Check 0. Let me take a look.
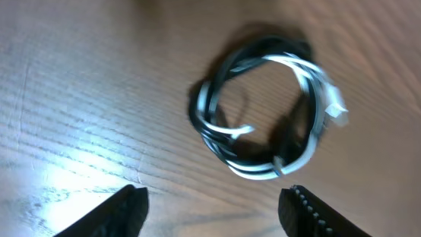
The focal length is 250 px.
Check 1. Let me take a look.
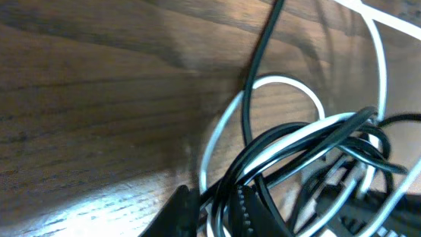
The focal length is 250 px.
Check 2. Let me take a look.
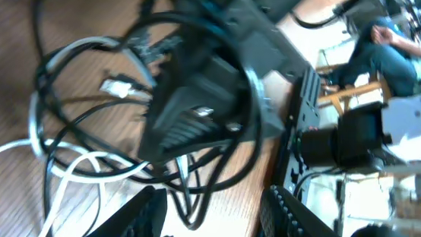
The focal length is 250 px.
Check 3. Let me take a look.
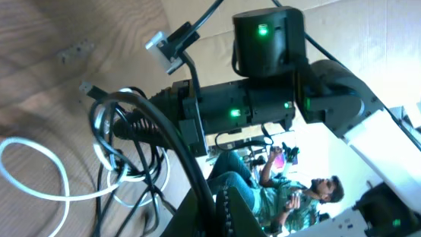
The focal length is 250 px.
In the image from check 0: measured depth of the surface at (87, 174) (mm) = 190
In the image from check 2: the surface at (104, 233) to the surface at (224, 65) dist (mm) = 64
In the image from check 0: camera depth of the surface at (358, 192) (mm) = 317
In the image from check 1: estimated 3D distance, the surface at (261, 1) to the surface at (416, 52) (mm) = 236
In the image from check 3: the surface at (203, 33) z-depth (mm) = 802
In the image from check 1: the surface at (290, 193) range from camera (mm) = 170
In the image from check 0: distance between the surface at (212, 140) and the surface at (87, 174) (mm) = 100
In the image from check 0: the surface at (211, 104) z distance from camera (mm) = 186
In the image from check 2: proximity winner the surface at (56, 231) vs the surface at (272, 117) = surface at (272, 117)
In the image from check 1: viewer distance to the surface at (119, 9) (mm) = 80
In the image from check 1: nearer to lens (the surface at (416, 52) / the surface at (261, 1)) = surface at (261, 1)
